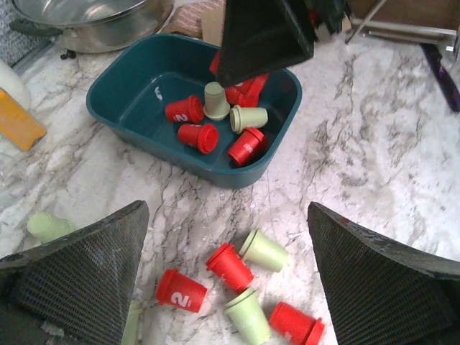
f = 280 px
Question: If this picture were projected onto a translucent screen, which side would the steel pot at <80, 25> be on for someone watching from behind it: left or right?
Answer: right

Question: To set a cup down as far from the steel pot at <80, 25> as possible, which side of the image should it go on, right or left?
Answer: right

